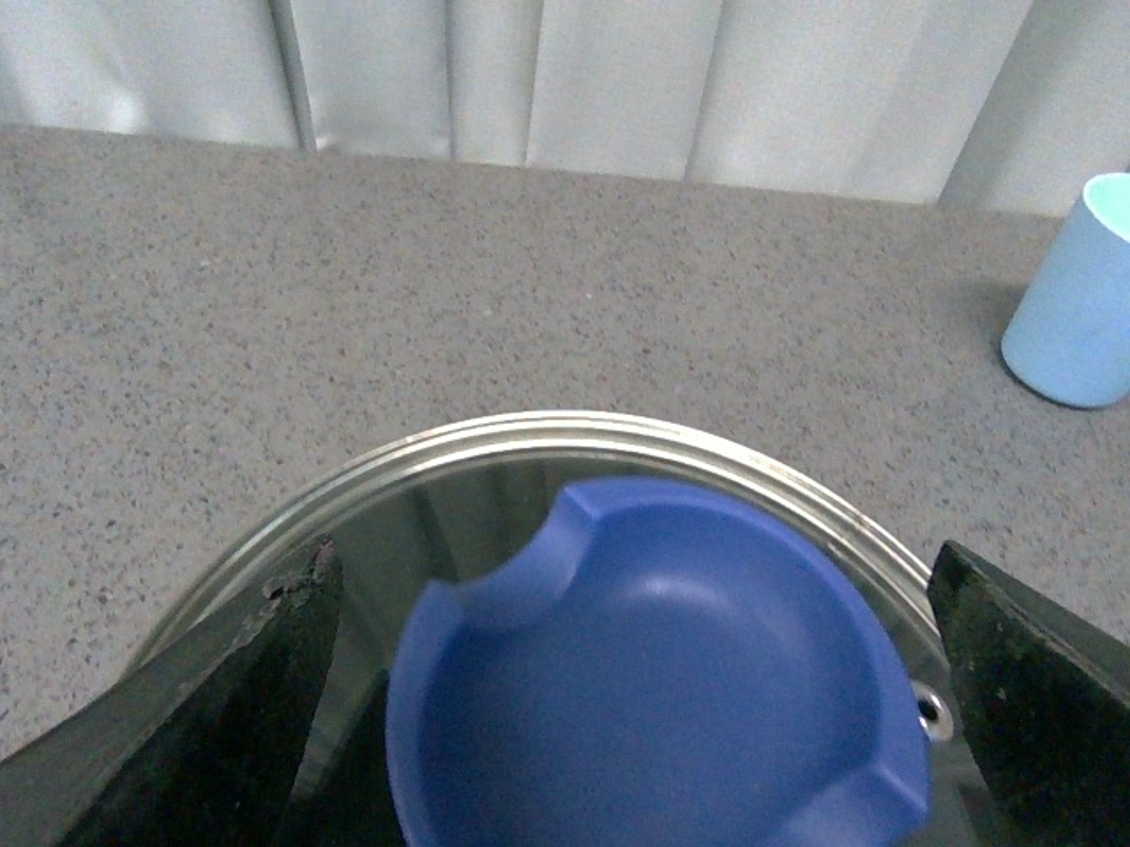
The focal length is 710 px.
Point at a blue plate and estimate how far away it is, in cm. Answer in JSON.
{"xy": [668, 674], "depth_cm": 8.7}
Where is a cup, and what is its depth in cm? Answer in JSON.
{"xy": [1065, 343], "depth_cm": 30.9}
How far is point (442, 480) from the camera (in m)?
0.156
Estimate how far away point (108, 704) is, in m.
0.067
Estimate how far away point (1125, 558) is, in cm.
27.0
